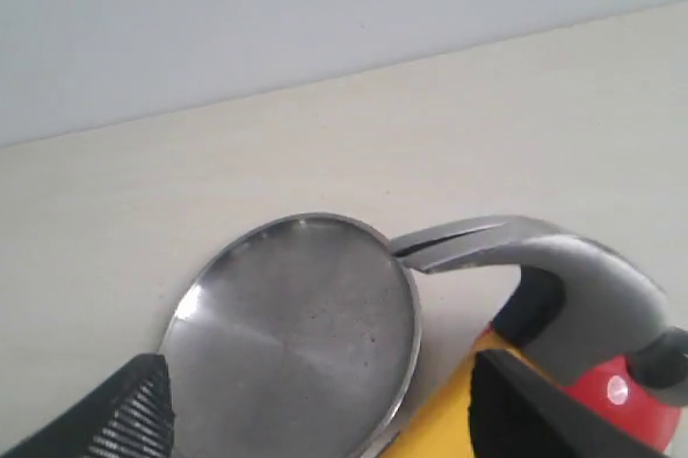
(1) How much do the fingers need to go left or right to get in line with the hammer at (580, 309)?
Solution: Lining my fingers up with the hammer at (580, 309) takes a sideways move of 8.5 cm right.
(2) How far forward of the tool tip is the hammer at (580, 309), along the tool axis?
Solution: Depth-wise, along the approach, the hammer at (580, 309) lies in front of the fingers by 6.4 cm.
